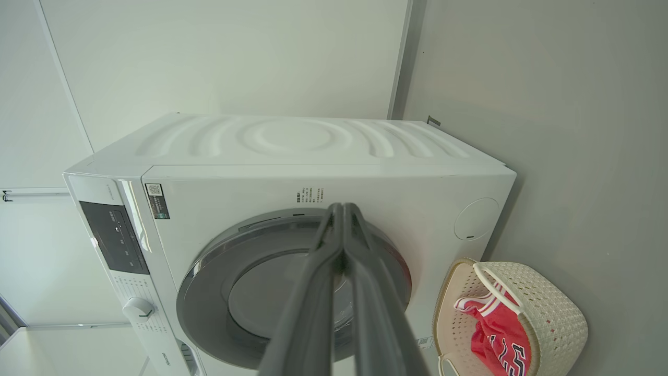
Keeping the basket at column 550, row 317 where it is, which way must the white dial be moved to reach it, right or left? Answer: right
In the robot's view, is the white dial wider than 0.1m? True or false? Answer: false
